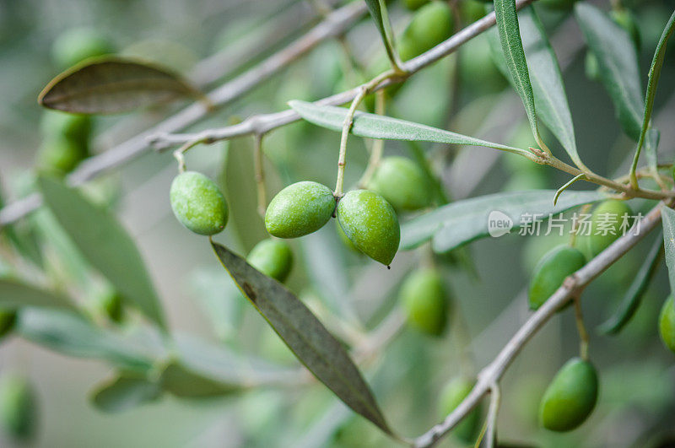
The picture puts the olive leaf at (386, 126) at a depth of 19.0cm.
The picture puts the olive fruit at (369, 224) at a depth of 18.2cm.
The picture puts point (543, 83) at a depth of 21.8cm.
The picture puts point (386, 215) at a depth of 18.4cm.
The picture puts point (381, 219) at a depth of 18.3cm.
The picture puts point (443, 237) at a depth of 21.7cm.
Measured in 3D, the distance from the olive leaf at (386, 126) to the olive fruit at (369, 224) is 2.4cm.
In the real scene, point (381, 219) and point (543, 83) are separated by 6.7cm, point to point.
